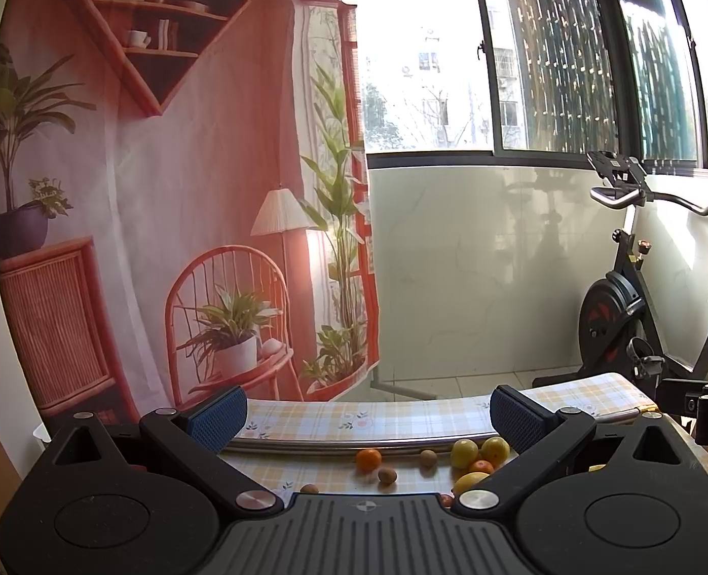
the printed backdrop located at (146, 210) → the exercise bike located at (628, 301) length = 151.4 centimetres
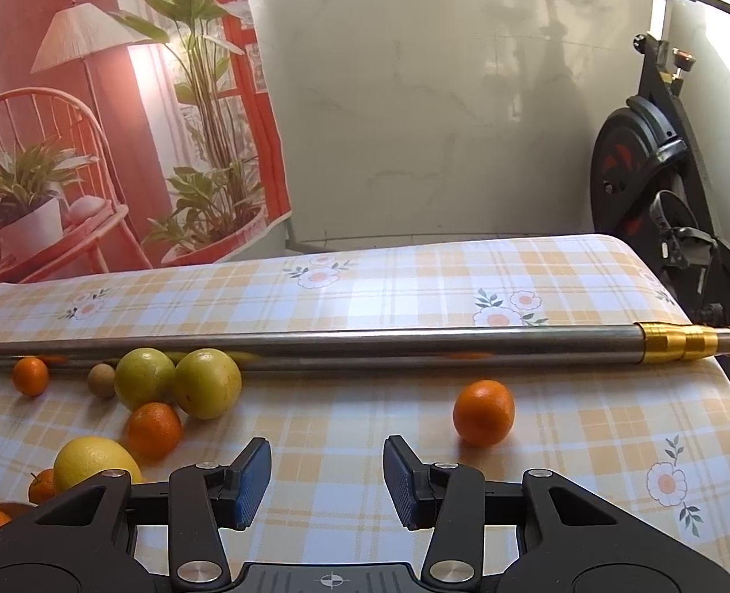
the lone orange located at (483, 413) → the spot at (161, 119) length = 92.4 centimetres
